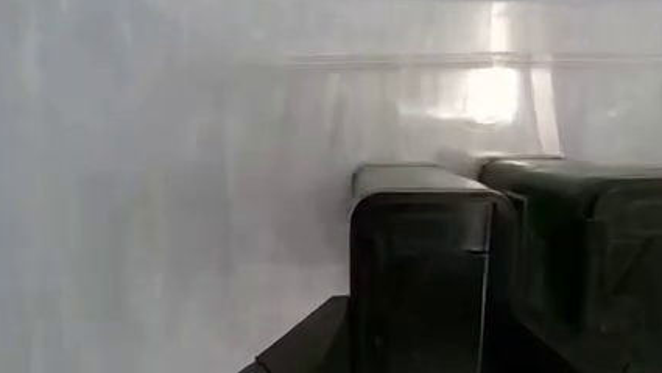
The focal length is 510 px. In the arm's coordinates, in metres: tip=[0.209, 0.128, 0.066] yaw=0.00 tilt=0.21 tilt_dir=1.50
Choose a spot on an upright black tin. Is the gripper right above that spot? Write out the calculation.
Upright black tin: pixel (427, 316)
Where the gripper would land: (421, 318)
Error right in the image ~ 0.000 m
Error up in the image ~ 0.004 m
Image right, in the arm's axes = (cos(yaw), sin(yaw)) = (cos(0.00), sin(0.00)) = (1.000, 0.000)
Image up, in the arm's axes = (-sin(yaw), cos(yaw)) = (0.000, 1.000)
Move = error right * image right + error up * image up = 0.000 * (1.000, 0.000) + 0.004 * (0.000, 1.000) = (0.000, 0.004) m
Target = tip + move = (0.209, 0.128) + (0.000, 0.004) = (0.209, 0.132) m
Length of the move = sqrt(0.000**2 + 0.004**2) = 0.004 m
Lined up (within 0.02 m)? 0.004 < 0.02, so yes
